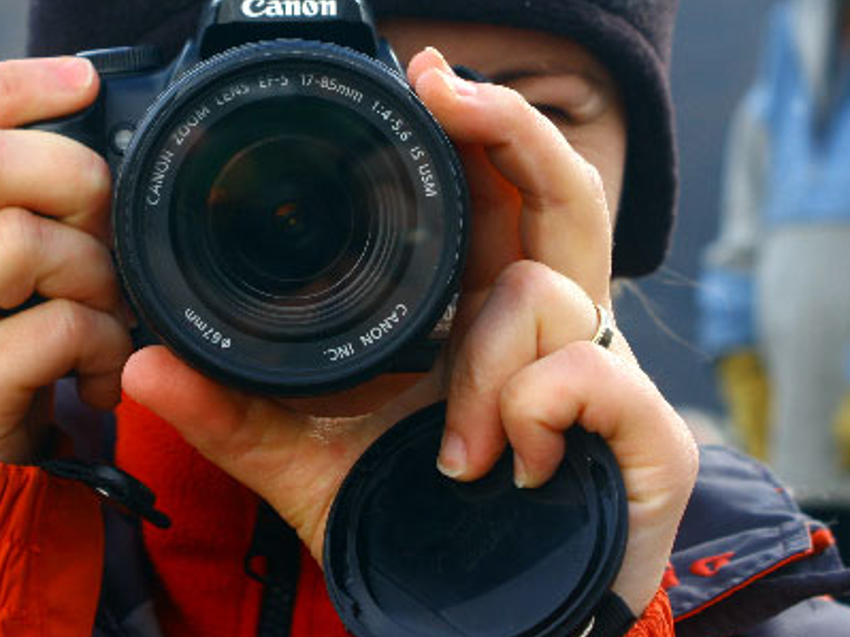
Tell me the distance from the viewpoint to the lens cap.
approx. 53.4cm
